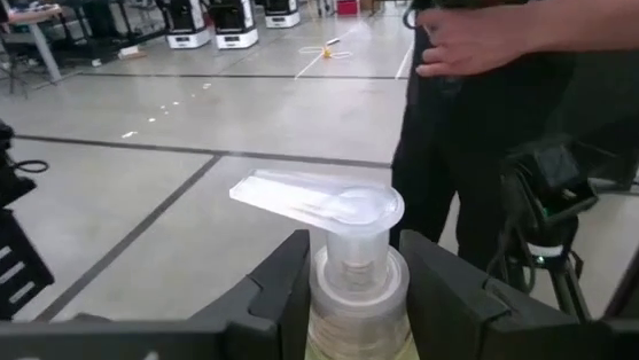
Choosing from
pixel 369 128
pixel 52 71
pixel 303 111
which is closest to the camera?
pixel 369 128

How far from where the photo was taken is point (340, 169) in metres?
2.387

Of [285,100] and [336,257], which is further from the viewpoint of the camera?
[285,100]

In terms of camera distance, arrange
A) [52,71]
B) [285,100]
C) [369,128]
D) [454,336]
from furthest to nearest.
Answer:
1. [52,71]
2. [285,100]
3. [369,128]
4. [454,336]

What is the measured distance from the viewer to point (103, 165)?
2707 millimetres

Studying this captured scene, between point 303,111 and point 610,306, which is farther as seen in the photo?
point 303,111

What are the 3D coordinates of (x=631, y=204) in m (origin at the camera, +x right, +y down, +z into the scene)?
(1.547, 0.122, 1.798)

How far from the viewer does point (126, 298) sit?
62.70 inches

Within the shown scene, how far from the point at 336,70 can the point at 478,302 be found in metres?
4.338

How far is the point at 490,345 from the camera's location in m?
0.058

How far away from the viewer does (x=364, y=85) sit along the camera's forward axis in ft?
12.223

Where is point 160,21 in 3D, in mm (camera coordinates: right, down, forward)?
(-2529, -2521, 5929)

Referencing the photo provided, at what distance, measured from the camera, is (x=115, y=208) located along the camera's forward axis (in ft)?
7.269

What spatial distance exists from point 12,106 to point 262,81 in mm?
2737

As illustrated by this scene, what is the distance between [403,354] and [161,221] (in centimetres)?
215.9

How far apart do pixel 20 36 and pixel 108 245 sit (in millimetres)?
4542

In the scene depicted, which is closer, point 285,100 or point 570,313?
point 570,313

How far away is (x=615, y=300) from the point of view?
192mm

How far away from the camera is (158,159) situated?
2.703 metres

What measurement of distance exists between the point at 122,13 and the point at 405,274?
670.7cm

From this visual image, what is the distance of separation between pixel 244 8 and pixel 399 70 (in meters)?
2.743

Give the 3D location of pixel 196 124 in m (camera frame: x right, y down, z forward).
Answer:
(-1.056, -0.479, 3.220)

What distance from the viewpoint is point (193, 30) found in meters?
5.747
